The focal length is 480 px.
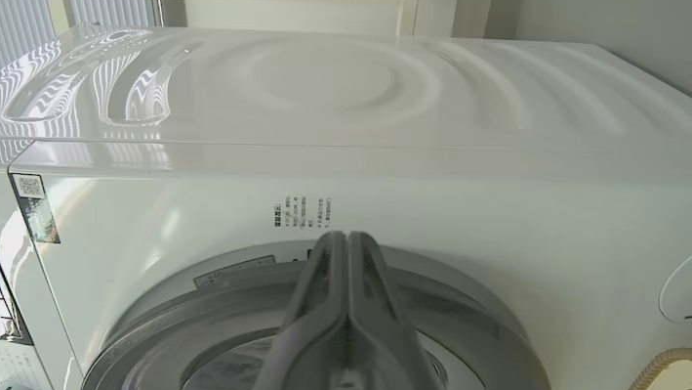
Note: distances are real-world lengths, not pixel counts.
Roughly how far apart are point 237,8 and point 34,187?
90.1cm

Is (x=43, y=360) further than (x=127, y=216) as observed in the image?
Yes

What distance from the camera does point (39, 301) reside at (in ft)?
1.345

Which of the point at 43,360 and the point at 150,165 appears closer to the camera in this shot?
the point at 150,165

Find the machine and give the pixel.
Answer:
[391,110]

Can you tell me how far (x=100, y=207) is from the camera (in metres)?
0.359

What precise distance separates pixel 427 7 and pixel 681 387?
38.07 inches

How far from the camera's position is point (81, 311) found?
1.347 feet

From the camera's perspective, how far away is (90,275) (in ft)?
1.282

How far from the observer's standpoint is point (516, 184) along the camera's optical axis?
0.344 meters

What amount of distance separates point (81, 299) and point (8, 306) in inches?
2.78

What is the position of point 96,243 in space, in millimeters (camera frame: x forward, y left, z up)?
(375, 200, -39)

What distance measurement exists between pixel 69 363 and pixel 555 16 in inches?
37.12

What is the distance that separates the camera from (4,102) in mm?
421

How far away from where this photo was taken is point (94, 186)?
0.347m

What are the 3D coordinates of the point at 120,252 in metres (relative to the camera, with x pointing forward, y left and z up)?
(0.378, 0.181, -0.047)

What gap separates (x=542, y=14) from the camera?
3.117 ft
